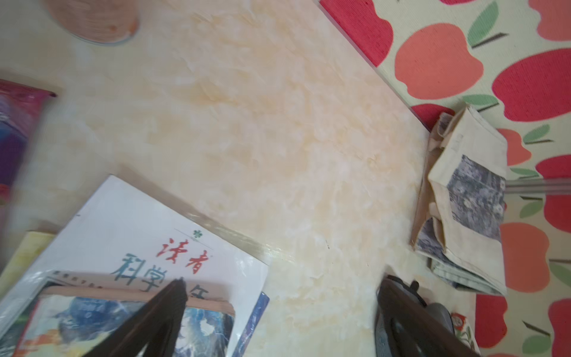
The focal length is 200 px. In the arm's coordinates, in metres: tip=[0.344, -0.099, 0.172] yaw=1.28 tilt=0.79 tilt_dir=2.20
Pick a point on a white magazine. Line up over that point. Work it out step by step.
White magazine: at (148, 228)
Spot straight below the gripper: (213, 240)
Error right in the image ≈ -0.060 m
Error up in the image ≈ 0.015 m
Image right, in the arm's axes = (cos(yaw), sin(yaw)) = (cos(1.28), sin(1.28)) = (0.287, 0.958)
Image up, in the arm's axes = (-sin(yaw), cos(yaw)) = (-0.958, 0.287)
Move = error right × image right + error up × image up = -0.060 × (0.287, 0.958) + 0.015 × (-0.958, 0.287) = (-0.032, -0.053) m
Target = tip + move = (0.344, -0.099) + (-0.032, -0.053) = (0.312, -0.152) m
Distance to move = √((-0.032)² + (-0.053)²) = 0.062 m
Lined up before the move (within 0.02 m)? 0.062 ≥ 0.02, so no
